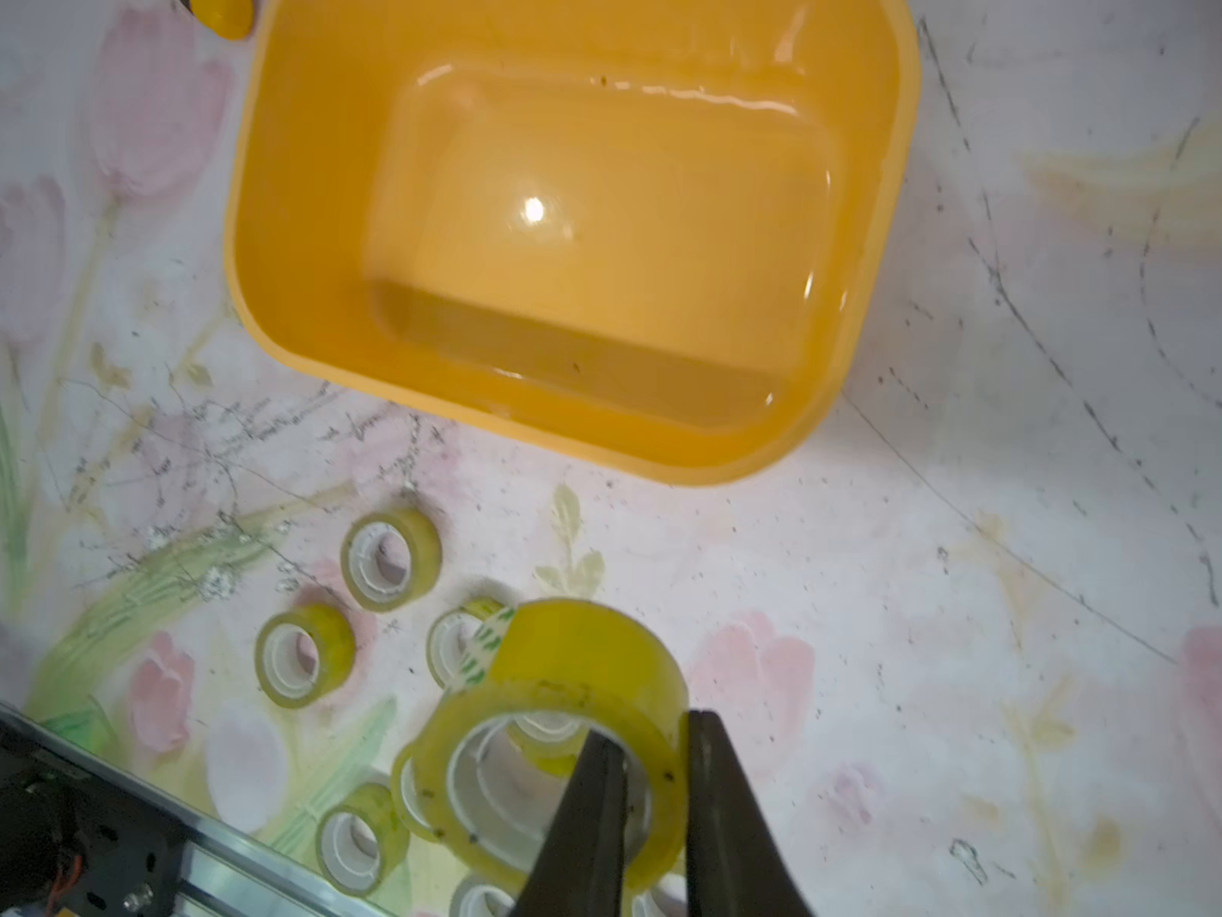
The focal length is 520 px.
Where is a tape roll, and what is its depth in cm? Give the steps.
Pixel: (389, 549)
Opposite edges: (344, 578), (437, 535)
Apparent size = √((437 - 344)² + (578 - 535)²) = 102 px
True size ≈ 5.0 cm
Depth = focal length × true size / apparent size = 520 × 5.0 / 102 = 25.5 cm
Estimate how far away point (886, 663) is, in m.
0.213
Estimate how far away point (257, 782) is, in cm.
28.9
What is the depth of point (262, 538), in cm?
28.7
